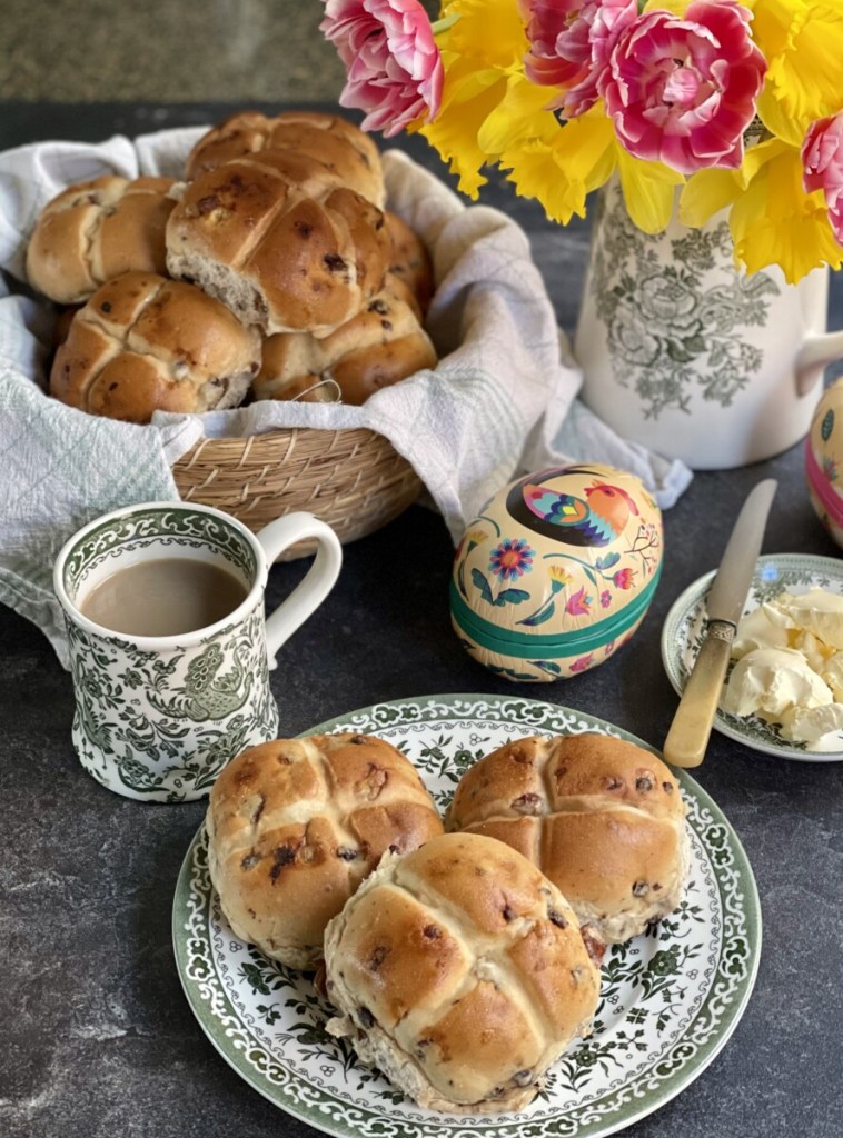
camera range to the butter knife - 74.8 centimeters
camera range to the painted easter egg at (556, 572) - 73.0 centimeters
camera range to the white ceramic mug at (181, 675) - 68.6 centimeters
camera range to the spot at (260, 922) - 63.9 centimeters
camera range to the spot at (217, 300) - 78.8 centimeters
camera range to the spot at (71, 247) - 81.2 centimeters
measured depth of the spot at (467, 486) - 81.7 centimeters
